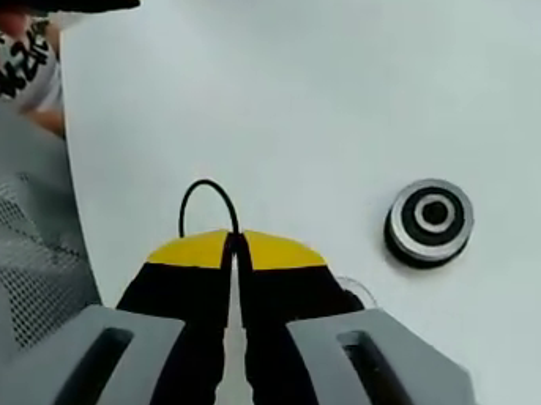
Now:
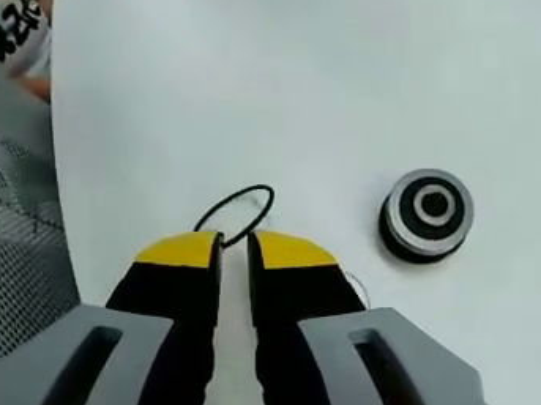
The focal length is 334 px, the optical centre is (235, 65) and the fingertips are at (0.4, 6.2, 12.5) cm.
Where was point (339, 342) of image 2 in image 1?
[327, 344]
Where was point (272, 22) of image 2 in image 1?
[271, 47]
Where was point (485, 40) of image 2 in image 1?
[479, 45]
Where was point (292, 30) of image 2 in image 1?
[291, 53]
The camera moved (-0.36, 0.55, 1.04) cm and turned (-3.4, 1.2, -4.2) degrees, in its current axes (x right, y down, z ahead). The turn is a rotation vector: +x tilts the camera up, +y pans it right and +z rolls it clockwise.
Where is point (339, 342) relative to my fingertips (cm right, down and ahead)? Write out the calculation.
Same point in image 1: (327, 344)
Lens distortion: too large to triangulate
Depth ≈ 4.4 cm
Right of the camera ≈ 1.9 cm
Down from the camera ≈ 5.2 cm
Offset = (right, down, depth) − fingertips = (1.9, 5.2, 4.4) − (0.4, 6.2, 12.5) = (1.5, -1.0, -8.1) cm
Between the fingers? no
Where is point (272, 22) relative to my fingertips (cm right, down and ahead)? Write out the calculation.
Same point in image 1: (271, 47)
Lens distortion: small
Without the rotation = (271, 47) rotated by (3.4, -1.2, 4.2) degrees = (266, 30)
Disparity in y = 30 − 22 = 8 px, too small to triangulate
Depth ≈ 28.1 cm
Right of the camera = (x − centre x) × depth / focal length = (272 − 235) × 28.1 / 334 = 3.1 cm
Down from the camera = (y − centre y) × depth / focal length = (22 − 65) × 28.1 / 334 = -3.6 cm
Offset = (right, down, depth) − fingertips = (3.1, -3.6, 28.1) − (0.4, 6.2, 12.5) = (2.7, -9.8, 15.6) cm
Between the fingers? no
